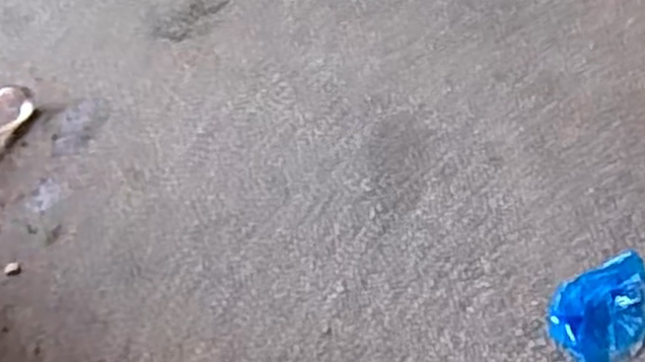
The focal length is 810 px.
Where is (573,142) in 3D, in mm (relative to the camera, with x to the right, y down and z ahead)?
(271, -41, 848)

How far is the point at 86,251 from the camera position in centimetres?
84.2

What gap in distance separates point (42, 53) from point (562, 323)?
26.22 inches

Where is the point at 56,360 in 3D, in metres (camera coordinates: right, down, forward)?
(-0.228, 0.155, 0.780)

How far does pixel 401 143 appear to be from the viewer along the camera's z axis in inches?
34.34

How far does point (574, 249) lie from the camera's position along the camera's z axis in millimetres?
780

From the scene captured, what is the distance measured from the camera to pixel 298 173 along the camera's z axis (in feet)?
2.839

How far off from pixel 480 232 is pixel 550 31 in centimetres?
29.0

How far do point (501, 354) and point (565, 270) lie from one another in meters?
0.106

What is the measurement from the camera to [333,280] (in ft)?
2.601

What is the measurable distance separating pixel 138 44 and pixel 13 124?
0.161 metres

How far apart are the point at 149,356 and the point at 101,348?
45mm

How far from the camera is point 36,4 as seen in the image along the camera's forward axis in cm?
105.0

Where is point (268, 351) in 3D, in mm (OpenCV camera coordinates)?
(-45, 150, 761)

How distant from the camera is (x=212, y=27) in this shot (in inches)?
39.11

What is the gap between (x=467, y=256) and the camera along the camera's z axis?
791mm

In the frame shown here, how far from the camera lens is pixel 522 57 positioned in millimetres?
921

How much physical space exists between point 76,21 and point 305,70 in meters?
0.294
